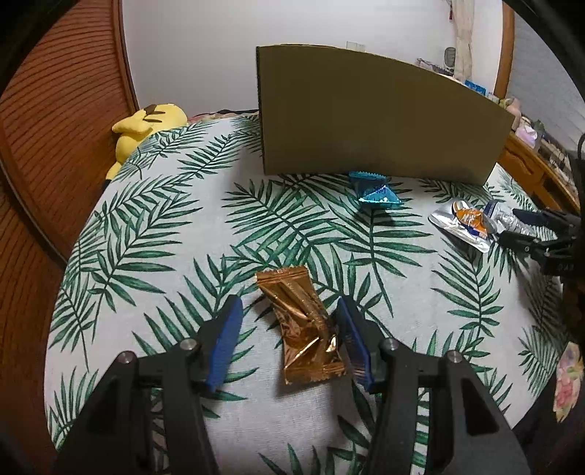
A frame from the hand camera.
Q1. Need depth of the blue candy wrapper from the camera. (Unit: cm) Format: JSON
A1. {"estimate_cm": 17.3}

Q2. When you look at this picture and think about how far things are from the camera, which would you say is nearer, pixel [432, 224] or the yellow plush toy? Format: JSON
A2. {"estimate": "pixel [432, 224]"}

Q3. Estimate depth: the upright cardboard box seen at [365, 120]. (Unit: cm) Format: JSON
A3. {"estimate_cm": 16.8}

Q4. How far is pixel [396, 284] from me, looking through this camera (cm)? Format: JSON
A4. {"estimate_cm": 13.7}

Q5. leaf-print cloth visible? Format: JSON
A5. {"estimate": true}

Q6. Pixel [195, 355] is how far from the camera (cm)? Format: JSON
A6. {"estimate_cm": 7.1}

